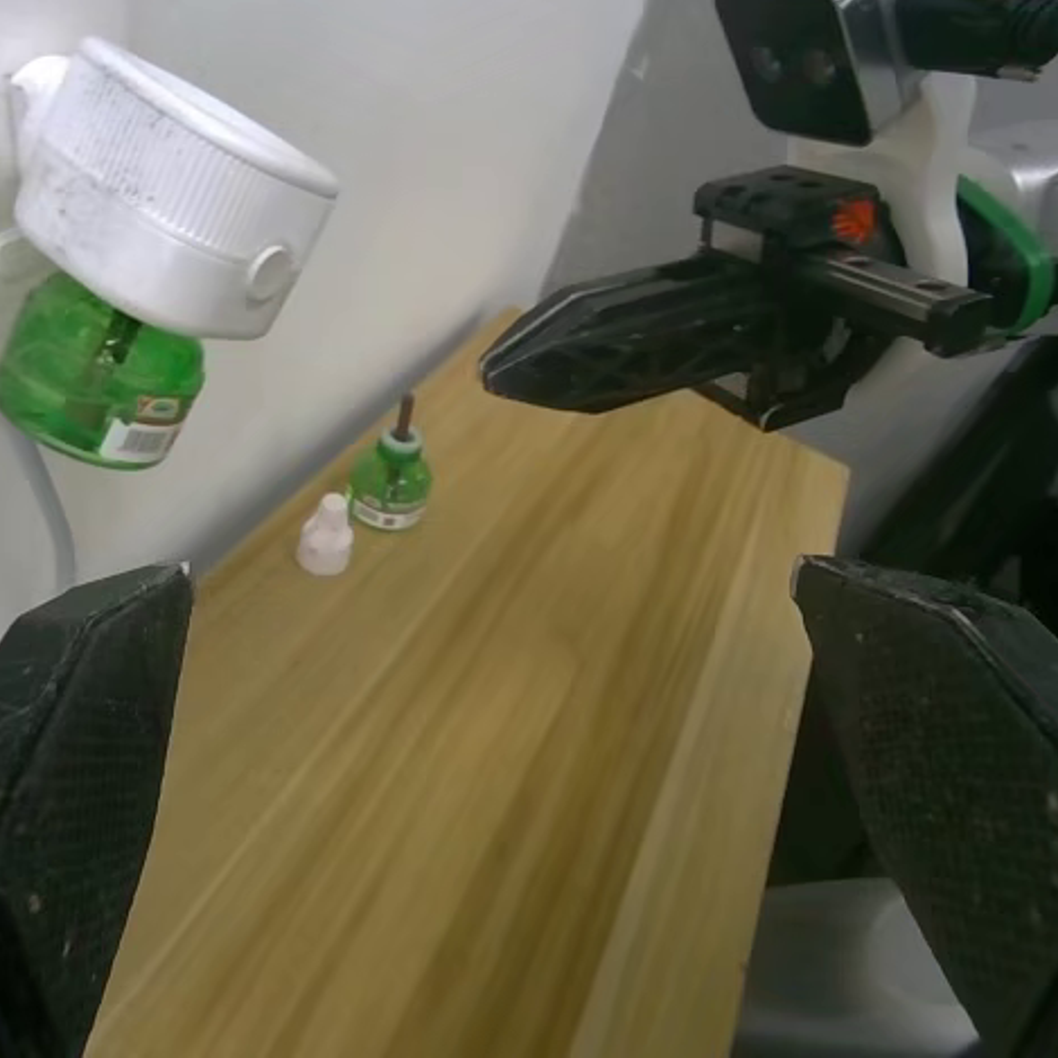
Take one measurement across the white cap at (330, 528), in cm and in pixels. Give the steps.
True size ≈ 3.9 cm
Opposite edges: (319, 573), (339, 494)
Size in the image = √((339 - 319)² + (573 - 494)²) = 81 px
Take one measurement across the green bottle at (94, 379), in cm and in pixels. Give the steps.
True size ≈ 3.9 cm
Opposite edges: (13, 338), (180, 422)
Size in the image = √((180 - 13)² + (422 - 338)²) = 187 px
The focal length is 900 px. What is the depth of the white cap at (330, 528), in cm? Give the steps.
Depth = focal length · true size / size in the image = 900 · 3.9 / 81 = 43.3 cm
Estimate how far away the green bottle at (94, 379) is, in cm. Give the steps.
Depth = focal length · true size / size in the image = 900 · 3.9 / 187 = 18.8 cm
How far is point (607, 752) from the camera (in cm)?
38.2
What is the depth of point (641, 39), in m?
0.697
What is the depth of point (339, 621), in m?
0.407
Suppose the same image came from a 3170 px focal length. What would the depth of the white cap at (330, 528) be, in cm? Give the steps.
Depth = focal length · true size / size in the image = 3170 · 3.9 / 81 = 152.6 cm
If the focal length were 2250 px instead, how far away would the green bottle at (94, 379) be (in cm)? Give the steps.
Depth = focal length · true size / size in the image = 2250 · 3.9 / 187 = 46.9 cm
